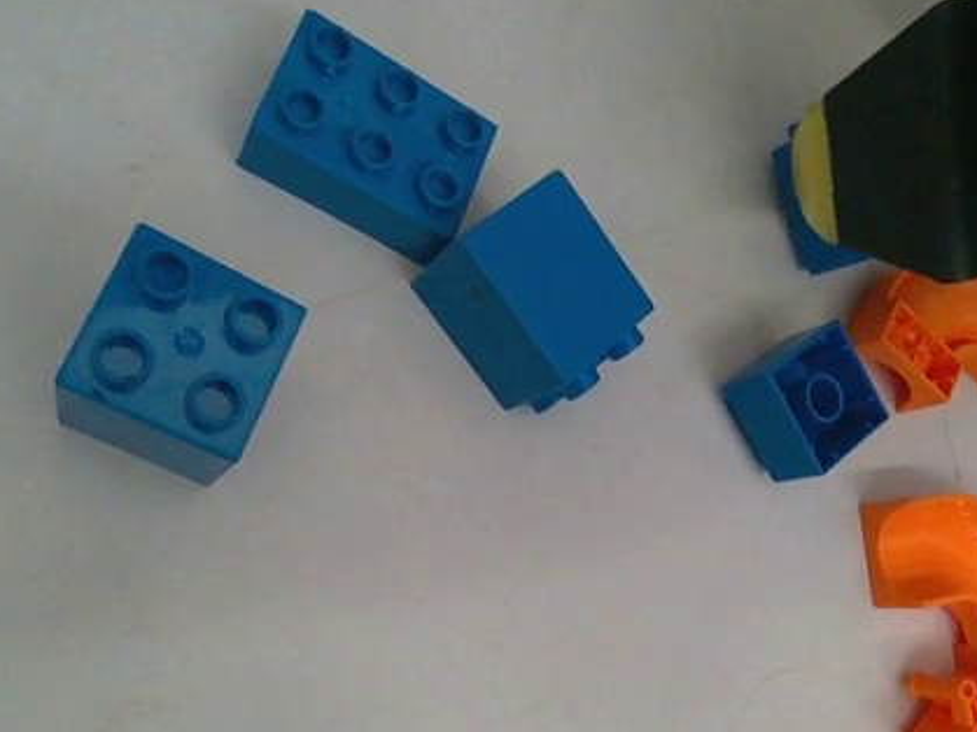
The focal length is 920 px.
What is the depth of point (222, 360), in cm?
15.8
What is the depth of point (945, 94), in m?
0.196
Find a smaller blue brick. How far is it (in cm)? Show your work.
Position in the image: (805, 399)
Opposite edges: (746, 440), (868, 371)
Size in the image = sqrt((868 - 746)**2 + (440 - 371)**2) = 140 px
True size ~ 3.8 cm
Distance = focal length * true size / size in the image = 920 * 3.8 / 140 = 25.0 cm
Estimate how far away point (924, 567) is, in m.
0.272
